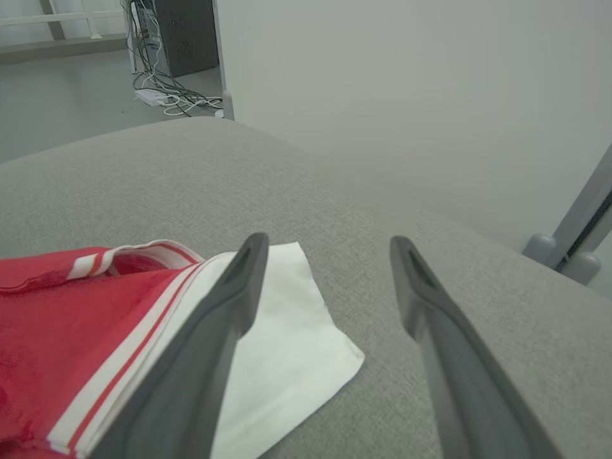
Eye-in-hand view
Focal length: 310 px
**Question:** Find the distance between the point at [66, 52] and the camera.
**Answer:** Approx. 231.7 centimeters

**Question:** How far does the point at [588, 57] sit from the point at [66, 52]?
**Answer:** Approx. 307.7 centimeters

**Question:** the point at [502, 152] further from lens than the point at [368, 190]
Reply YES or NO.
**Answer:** YES

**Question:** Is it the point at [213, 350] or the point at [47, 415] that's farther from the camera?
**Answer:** The point at [47, 415]

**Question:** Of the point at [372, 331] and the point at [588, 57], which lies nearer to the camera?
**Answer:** The point at [372, 331]

